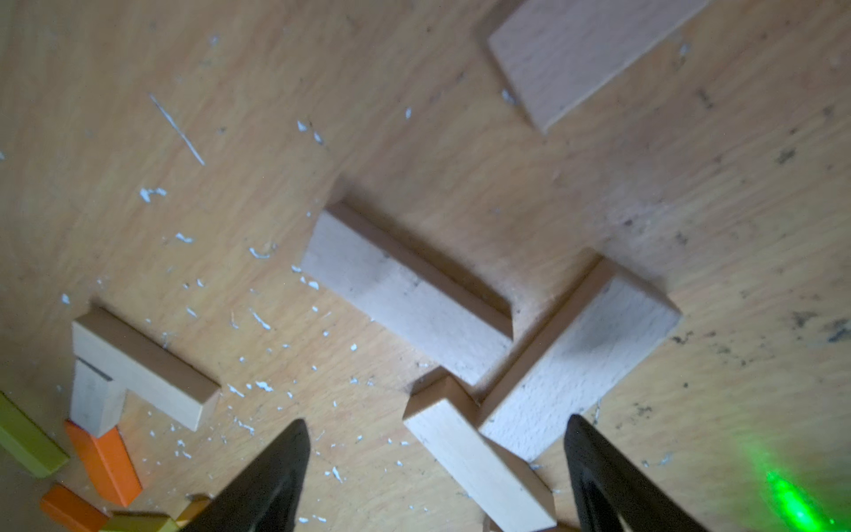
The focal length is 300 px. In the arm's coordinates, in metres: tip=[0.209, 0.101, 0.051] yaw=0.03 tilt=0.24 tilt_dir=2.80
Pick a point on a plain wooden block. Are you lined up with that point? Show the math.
Plain wooden block: at (356, 259)
Going straight down, the gripper lands at: (448, 362)
Error right in the picture ~ -0.037 m
Error up in the picture ~ 0.041 m
Picture right, in the arm's axes = (cos(yaw), sin(yaw)) = (cos(0.03), sin(0.03)) = (1.000, 0.030)
Picture up, in the arm's axes = (-sin(yaw), cos(yaw)) = (-0.030, 1.000)
Move = error right * picture right + error up * picture up = -0.037 * (1.000, 0.030) + 0.041 * (-0.030, 1.000) = (-0.038, 0.040) m
Target = tip + move = (0.209, 0.101) + (-0.038, 0.040) = (0.171, 0.141) m
Distance to move = sqrt((-0.038)**2 + 0.040**2) = 0.055 m
Lined up (within 0.02 m)? 0.055 >= 0.02, so no
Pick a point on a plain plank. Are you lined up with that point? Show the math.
Plain plank: at (563, 45)
Going straight down, the gripper lands at: (448, 362)
Error right in the picture ~ 0.029 m
Error up in the picture ~ 0.104 m
Picture right, in the arm's axes = (cos(yaw), sin(yaw)) = (cos(0.03), sin(0.03)) = (1.000, 0.030)
Picture up, in the arm's axes = (-sin(yaw), cos(yaw)) = (-0.030, 1.000)
Move = error right * picture right + error up * picture up = 0.029 * (1.000, 0.030) + 0.104 * (-0.030, 1.000) = (0.026, 0.105) m
Target = tip + move = (0.209, 0.101) + (0.026, 0.105) = (0.235, 0.206) m
Distance to move = sqrt(0.026**2 + 0.105**2) = 0.108 m
Lined up (within 0.02 m)? 0.108 >= 0.02, so no
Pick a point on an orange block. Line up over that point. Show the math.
Orange block: at (104, 457)
Going straight down, the gripper lands at: (448, 362)
Error right in the picture ~ -0.270 m
Error up in the picture ~ -0.137 m
Picture right, in the arm's axes = (cos(yaw), sin(yaw)) = (cos(0.03), sin(0.03)) = (1.000, 0.030)
Picture up, in the arm's axes = (-sin(yaw), cos(yaw)) = (-0.030, 1.000)
Move = error right * picture right + error up * picture up = -0.270 * (1.000, 0.030) + (-0.137) * (-0.030, 1.000) = (-0.266, -0.145) m
Target = tip + move = (0.209, 0.101) + (-0.266, -0.145) = (-0.057, -0.044) m
Distance to move = sqrt((-0.266)**2 + (-0.145)**2) = 0.303 m
Lined up before moving (within 0.02 m)? 0.303 >= 0.02, so no
